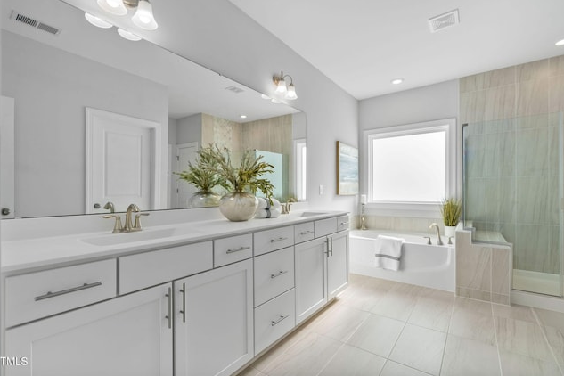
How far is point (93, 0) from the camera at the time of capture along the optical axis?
1458 millimetres

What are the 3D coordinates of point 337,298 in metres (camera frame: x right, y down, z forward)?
(0.53, 1.07, 2.75)

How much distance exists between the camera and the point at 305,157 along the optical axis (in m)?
3.02

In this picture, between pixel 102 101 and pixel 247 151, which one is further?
pixel 247 151

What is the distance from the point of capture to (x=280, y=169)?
8.97 ft

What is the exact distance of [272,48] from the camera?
2557 mm

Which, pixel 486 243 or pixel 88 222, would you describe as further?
pixel 486 243

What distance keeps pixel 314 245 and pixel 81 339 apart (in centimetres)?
157

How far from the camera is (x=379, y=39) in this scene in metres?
2.66

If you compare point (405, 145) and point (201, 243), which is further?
point (405, 145)

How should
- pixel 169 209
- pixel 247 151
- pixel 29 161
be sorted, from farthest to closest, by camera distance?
pixel 247 151 → pixel 169 209 → pixel 29 161

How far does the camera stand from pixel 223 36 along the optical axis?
210 centimetres

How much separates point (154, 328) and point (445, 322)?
219 centimetres

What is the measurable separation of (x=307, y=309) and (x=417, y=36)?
8.39 feet

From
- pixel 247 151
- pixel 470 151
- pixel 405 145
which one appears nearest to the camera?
pixel 247 151

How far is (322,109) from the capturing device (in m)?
3.35

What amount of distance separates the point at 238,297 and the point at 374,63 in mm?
2796

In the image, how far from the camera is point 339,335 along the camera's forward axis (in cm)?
209

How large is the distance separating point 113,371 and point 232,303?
1.94ft

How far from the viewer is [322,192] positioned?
132 inches

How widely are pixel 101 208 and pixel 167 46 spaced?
1040 millimetres

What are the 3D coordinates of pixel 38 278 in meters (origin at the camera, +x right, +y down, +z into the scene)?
(-0.79, 0.29, 0.94)

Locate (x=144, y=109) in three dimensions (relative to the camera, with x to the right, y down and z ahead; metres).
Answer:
(-0.81, -0.46, 1.69)
